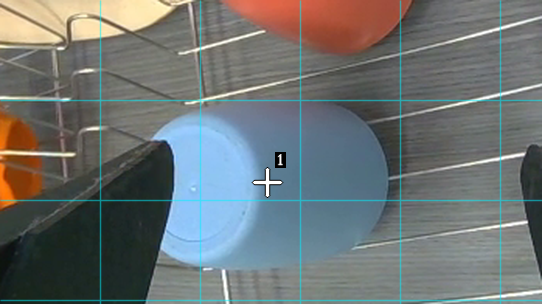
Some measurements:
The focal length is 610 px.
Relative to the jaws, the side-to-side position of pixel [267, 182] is 2.6cm left.
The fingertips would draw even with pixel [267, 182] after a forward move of 2.4cm.
